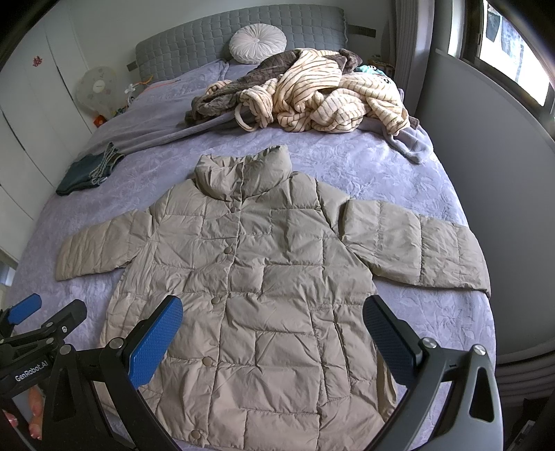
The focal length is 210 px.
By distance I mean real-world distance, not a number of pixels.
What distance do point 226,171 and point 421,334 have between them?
0.51m

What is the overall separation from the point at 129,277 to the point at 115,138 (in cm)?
77.0

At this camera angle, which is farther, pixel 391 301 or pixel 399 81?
pixel 399 81

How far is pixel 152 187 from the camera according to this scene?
1.758 feet

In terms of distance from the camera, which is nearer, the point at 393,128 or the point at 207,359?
the point at 207,359

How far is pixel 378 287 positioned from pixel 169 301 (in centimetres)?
32.6

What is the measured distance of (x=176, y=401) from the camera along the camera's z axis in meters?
0.21

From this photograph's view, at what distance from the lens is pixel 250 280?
0.34 meters

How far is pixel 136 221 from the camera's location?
1.446 feet

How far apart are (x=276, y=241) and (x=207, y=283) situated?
0.14 metres

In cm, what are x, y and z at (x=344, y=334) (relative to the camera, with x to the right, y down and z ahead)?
(10.7, 14.7, 27.2)

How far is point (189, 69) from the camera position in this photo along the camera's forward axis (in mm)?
1110

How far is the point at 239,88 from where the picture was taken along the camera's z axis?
20.70 inches

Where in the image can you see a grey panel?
(493, 208)

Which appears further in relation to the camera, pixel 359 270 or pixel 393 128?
pixel 393 128

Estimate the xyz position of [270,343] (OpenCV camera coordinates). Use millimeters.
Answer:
(-3, 154, 272)

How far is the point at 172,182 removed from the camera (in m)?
0.53

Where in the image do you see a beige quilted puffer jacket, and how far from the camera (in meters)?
[264,278], 0.340 meters

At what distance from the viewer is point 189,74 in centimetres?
108.5
